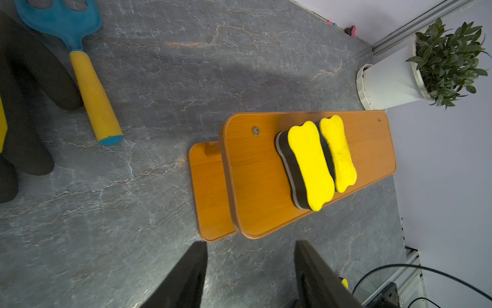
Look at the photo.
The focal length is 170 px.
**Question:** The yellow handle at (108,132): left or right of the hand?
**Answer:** Left, I think.

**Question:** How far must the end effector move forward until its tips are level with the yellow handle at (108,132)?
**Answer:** 0.120 m ahead.

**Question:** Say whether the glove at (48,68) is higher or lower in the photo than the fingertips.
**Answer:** In the photo, the glove at (48,68) appears higher than the fingertips.

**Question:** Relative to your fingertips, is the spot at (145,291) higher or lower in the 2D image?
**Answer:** In the 2D image, the spot at (145,291) appears lower than the fingertips.

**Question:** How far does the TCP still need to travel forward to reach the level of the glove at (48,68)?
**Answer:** 0.132 m in the pointing direction.

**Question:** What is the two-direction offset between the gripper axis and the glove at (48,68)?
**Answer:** Needs 0.204 m to the left and 0.080 m up to point at the glove at (48,68).

